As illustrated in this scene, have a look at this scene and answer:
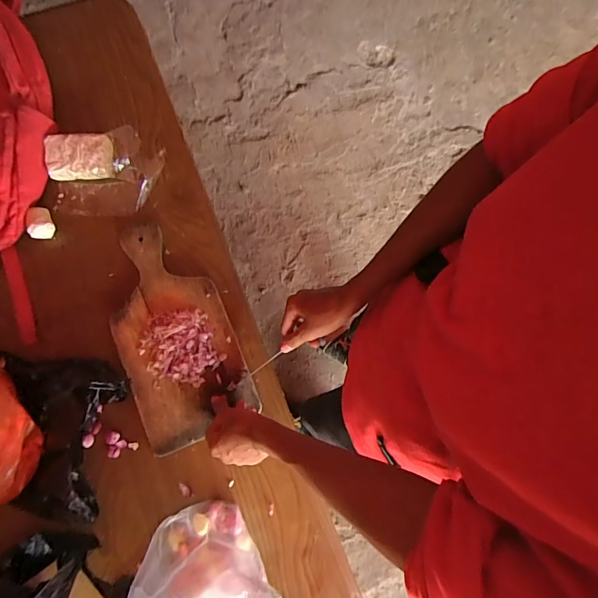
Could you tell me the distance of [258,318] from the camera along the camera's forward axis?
1.36 metres

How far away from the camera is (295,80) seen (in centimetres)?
155.3

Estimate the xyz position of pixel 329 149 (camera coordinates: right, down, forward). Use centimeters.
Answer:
(11.1, -55.0, 148.6)

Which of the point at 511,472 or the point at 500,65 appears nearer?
the point at 511,472

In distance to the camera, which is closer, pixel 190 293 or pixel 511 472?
pixel 511 472

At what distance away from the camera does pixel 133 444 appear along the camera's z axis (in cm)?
59.5

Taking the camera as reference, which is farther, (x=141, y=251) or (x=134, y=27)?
(x=134, y=27)

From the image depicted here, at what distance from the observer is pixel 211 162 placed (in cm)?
147.6

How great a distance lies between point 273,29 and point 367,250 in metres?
0.95

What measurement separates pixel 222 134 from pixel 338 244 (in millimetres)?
602

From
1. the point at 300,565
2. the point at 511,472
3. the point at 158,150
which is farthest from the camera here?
the point at 158,150

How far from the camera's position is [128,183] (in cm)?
66.3

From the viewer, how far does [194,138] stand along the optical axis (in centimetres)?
147.9

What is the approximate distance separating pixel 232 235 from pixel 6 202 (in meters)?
0.83

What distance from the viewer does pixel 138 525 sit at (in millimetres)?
579

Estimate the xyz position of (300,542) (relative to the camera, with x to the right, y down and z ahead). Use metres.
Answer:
(0.002, 0.348, 0.577)

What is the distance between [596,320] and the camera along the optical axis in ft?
0.68

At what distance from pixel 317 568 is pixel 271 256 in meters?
1.00

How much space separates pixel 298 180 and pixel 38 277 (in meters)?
1.00

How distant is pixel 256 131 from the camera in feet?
4.96

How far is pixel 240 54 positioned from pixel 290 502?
1605 mm

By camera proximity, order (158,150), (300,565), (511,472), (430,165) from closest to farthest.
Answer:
(511,472) → (300,565) → (158,150) → (430,165)

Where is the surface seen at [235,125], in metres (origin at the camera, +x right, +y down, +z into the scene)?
(-0.238, -0.649, 1.512)
